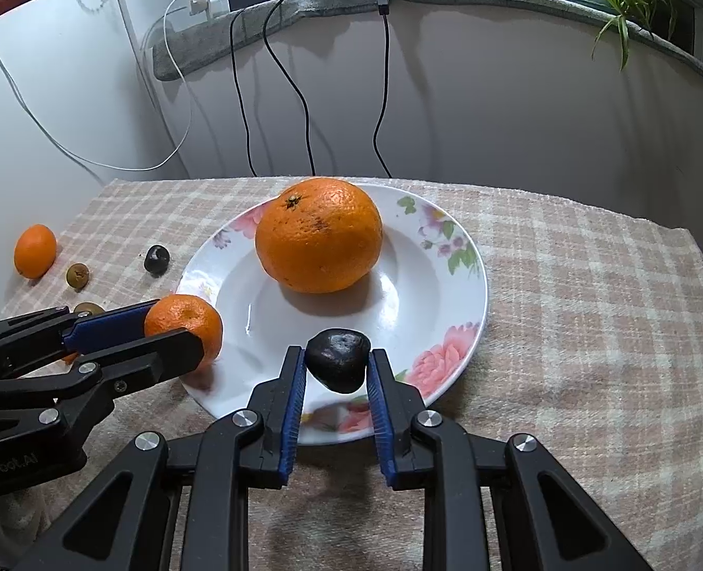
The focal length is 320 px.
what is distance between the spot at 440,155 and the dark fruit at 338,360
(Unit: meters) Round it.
0.40

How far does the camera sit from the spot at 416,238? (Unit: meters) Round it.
0.19

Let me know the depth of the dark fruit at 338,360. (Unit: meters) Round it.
0.11

